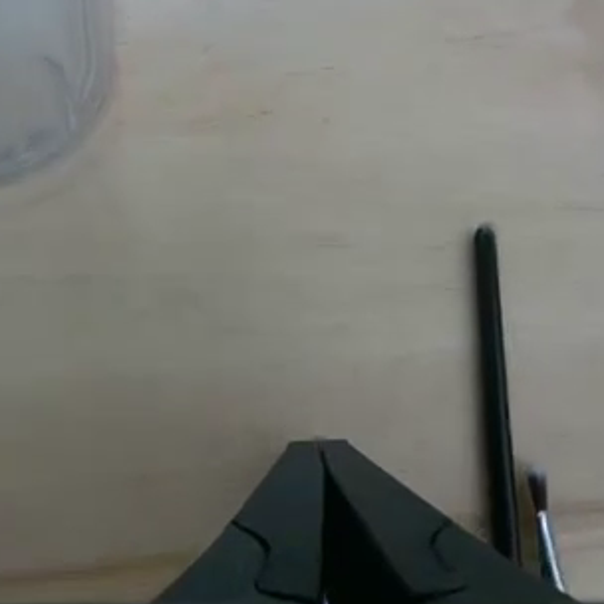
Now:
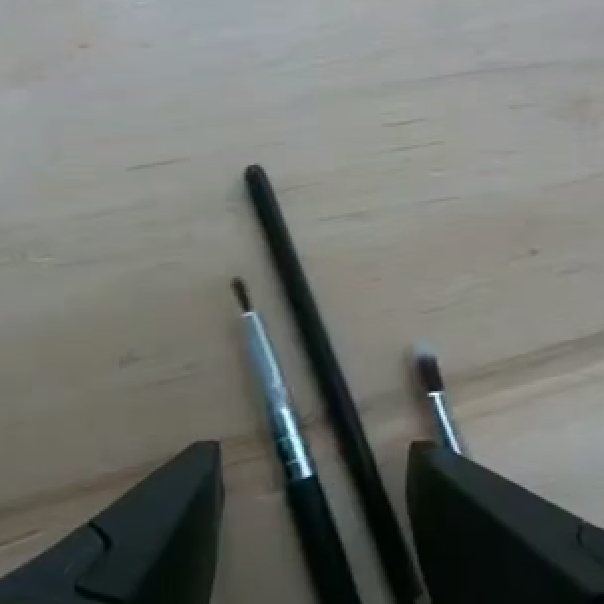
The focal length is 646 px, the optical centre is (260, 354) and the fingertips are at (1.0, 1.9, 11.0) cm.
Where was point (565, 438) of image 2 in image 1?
out of view
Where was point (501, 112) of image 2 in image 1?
out of view
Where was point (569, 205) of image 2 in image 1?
out of view
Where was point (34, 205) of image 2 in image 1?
[197, 256]
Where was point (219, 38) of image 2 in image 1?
[398, 125]
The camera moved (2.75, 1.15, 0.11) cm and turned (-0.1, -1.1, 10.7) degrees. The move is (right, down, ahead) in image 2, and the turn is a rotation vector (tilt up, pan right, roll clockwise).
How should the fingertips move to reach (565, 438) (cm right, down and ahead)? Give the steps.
In image 1: out of view, so can't triangulate
Depth by eye ~ 11.0 cm
Right of the camera = (x - centre x) * depth / focal length = (565 - 260) * 11.0 / 646 = 5.2 cm
Down from the camera = (y - centre y) * depth / focal length = (438 - 354) * 11.0 / 646 = 1.4 cm
From the fingertips = (right, down, depth) - fingertips = (5.2, 1.4, 11.0) - (1.0, 1.9, 11.0) = (4.2, -0.5, 0.0) cm
Between the fingers? maybe
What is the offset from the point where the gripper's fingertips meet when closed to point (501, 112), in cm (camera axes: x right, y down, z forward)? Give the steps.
In image 1: out of view, so can't triangulate
Depth by eye ~ 12.0 cm
Right of the camera = (x - centre x) * depth / focal length = (501 - 260) * 12.0 / 646 = 4.5 cm
Down from the camera = (y - centre y) * depth / focal length = (112 - 354) * 12.0 / 646 = -4.5 cm
From the fingertips = (right, down, depth) - fingertips = (4.5, -4.5, 12.0) - (1.0, 1.9, 11.0) = (3.5, -6.4, 1.0) cm
Between the fingers? no
